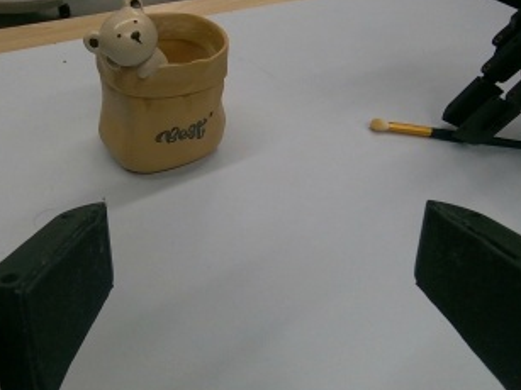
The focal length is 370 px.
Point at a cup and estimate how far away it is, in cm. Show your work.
Position in the image: (163, 105)
Endpoints: (100, 83), (223, 83)
Apparent size = 223 - 100 = 123 px
True size ≈ 7.1 cm
Depth = focal length × true size / apparent size = 370 × 7.1 / 123 = 21.4 cm
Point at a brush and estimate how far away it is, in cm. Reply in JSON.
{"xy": [411, 129], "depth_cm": 29.7}
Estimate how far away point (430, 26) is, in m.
0.450
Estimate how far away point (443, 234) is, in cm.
8.4
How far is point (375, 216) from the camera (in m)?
0.240
